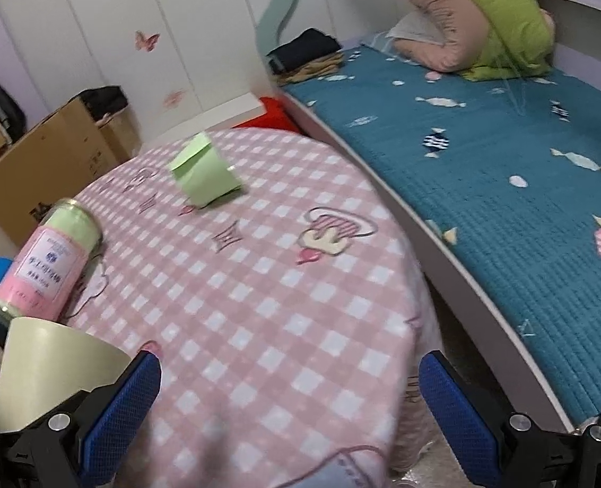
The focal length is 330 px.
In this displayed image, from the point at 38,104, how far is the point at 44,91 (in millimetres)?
78

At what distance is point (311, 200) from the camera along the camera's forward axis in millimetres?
253

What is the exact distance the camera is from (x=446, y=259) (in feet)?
1.84

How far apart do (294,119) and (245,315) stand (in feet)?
4.53

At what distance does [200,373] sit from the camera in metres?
0.17

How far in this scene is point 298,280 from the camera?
200mm

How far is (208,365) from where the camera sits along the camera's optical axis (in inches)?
6.81

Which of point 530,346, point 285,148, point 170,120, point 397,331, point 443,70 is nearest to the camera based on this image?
point 397,331

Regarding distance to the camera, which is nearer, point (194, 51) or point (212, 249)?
point (212, 249)

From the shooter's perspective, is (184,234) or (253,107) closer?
(184,234)

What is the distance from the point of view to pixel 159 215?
1.007 ft

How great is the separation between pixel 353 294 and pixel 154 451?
5.72 inches

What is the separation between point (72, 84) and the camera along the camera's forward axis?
1.21m

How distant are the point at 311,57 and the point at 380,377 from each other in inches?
58.57

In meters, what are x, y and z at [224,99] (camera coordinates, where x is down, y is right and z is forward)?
(-0.774, -0.399, 1.585)

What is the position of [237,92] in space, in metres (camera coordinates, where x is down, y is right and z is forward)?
(-0.812, -0.329, 1.588)

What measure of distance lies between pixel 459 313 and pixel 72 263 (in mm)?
626

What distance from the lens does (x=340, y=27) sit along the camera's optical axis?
1476mm

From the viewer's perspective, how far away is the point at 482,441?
0.06m

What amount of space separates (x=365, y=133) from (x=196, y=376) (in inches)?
33.75

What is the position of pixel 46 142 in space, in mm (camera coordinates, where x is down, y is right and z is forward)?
(-334, -790, 759)

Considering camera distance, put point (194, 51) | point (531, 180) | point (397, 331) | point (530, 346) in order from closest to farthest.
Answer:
point (397, 331), point (530, 346), point (531, 180), point (194, 51)
